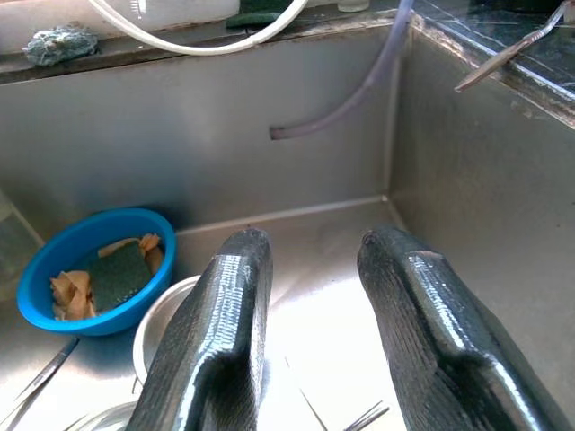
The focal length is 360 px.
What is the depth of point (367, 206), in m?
0.459
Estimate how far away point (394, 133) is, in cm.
40.0
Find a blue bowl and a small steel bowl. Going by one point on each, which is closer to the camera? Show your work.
Blue bowl: pixel (101, 229), depth ≈ 42.5 cm
Small steel bowl: pixel (154, 322), depth ≈ 34.0 cm
Compare the depths: 34.0 < 42.5
Closer: small steel bowl
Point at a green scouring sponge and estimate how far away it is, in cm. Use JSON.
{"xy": [119, 274], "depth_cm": 39.2}
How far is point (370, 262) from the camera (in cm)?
9.0
